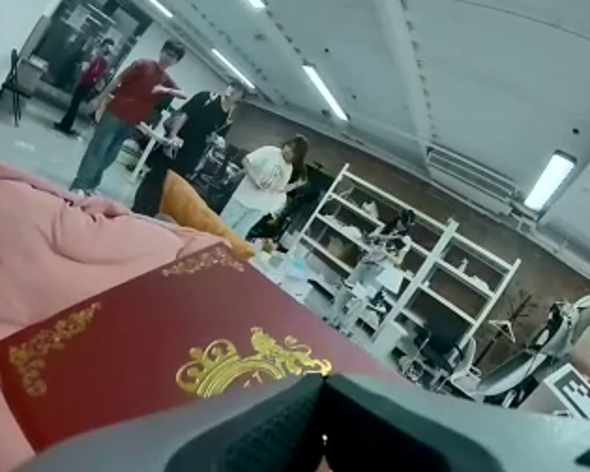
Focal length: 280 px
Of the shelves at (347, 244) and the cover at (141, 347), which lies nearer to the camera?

cover

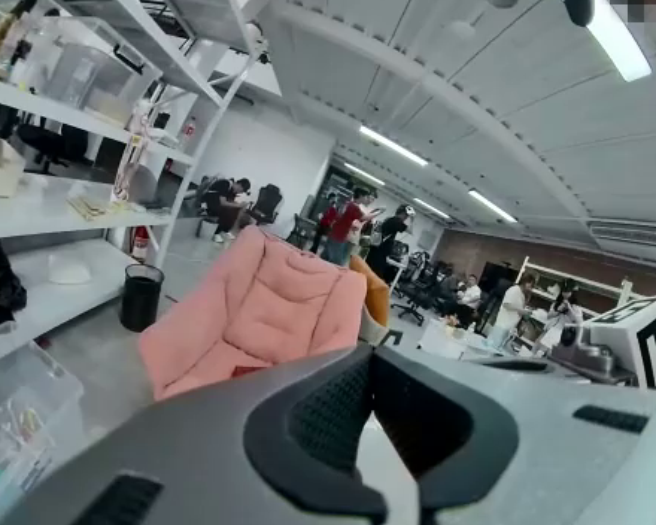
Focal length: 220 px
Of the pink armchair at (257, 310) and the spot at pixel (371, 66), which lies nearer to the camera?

pink armchair at (257, 310)

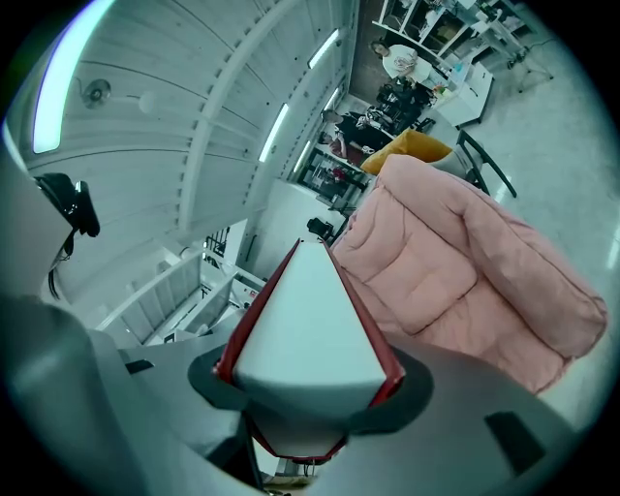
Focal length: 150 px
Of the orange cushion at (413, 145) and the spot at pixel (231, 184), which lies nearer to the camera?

orange cushion at (413, 145)

